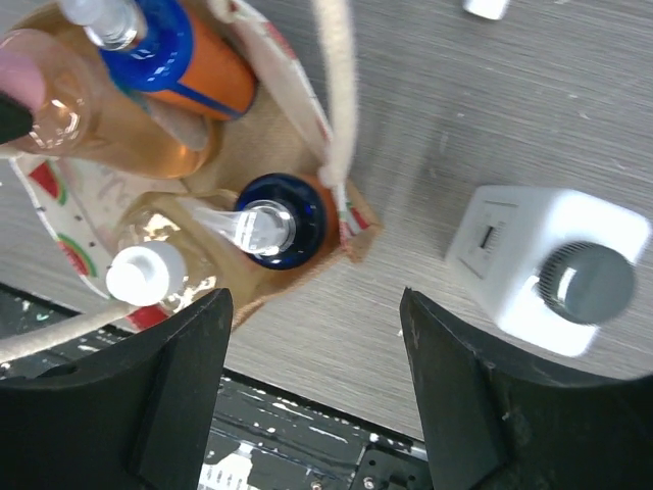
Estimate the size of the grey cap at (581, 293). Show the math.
Actual span: about 3.4 cm
Edge pixels: (568, 320), (604, 247)
Span in pixels = sqrt((604 - 568)^2 + (320 - 247)^2) = 81 px
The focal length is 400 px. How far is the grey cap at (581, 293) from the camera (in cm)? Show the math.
Distance = focal length * actual span / span in pixels = 400 * 3.4 / 81 = 16.8 cm
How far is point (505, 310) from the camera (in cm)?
19.2
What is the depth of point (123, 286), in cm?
18.9
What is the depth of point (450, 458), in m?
0.095
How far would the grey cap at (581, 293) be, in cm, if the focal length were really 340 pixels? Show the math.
Distance = focal length * actual span / span in pixels = 340 * 3.4 / 81 = 14.3 cm
